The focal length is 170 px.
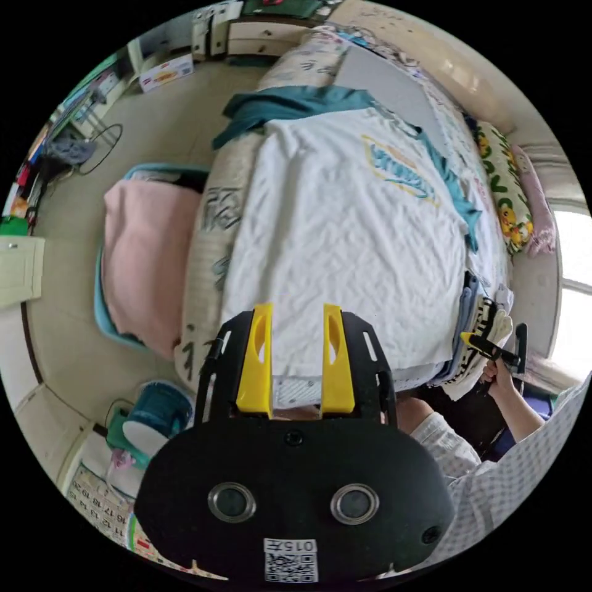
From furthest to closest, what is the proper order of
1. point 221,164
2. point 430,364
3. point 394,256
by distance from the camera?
point 430,364, point 394,256, point 221,164

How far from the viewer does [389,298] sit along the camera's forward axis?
372 mm

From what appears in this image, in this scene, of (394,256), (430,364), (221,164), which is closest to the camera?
(221,164)

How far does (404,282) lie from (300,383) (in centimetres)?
33.8

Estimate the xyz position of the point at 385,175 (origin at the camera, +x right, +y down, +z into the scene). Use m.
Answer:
(0.223, -0.325, 0.343)

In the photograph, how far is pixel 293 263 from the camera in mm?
299

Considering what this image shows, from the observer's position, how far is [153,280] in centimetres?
37.1

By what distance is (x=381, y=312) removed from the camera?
0.367 meters

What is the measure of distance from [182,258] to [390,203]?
537 millimetres

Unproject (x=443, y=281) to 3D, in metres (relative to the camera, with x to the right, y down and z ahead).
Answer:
(0.461, -0.065, 0.435)

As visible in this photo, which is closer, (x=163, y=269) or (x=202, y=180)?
(x=163, y=269)

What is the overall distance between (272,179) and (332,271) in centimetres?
21.6

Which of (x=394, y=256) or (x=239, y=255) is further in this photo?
(x=394, y=256)

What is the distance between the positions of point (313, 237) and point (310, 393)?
30.7 centimetres

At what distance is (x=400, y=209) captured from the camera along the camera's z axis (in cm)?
36.4

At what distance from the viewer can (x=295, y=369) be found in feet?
1.021

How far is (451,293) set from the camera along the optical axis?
1.502ft

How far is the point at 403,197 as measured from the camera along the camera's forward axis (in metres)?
0.364

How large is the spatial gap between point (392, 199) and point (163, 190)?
2.091 ft

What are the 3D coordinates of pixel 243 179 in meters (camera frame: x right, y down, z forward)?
(-0.108, -0.239, 0.281)

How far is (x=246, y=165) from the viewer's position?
0.274m

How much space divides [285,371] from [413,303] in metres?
0.361
